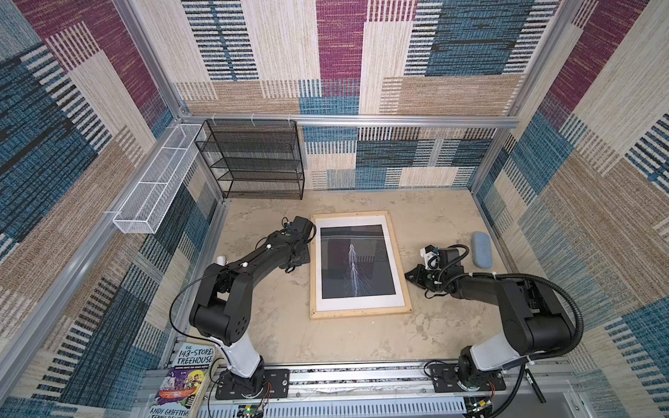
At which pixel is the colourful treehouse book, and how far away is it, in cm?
(191, 367), 75.9 cm
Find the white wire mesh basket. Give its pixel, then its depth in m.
(145, 210), 0.715 m
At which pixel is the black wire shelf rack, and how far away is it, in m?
(249, 159), 1.128 m
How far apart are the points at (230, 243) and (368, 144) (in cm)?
68.8
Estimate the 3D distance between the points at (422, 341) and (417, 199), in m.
0.61
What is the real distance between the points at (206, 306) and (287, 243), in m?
0.23
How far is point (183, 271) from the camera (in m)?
0.96
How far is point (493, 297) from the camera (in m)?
0.56
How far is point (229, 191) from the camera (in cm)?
112.9
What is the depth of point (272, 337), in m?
0.84
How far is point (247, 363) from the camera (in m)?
0.62
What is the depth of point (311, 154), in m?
1.12
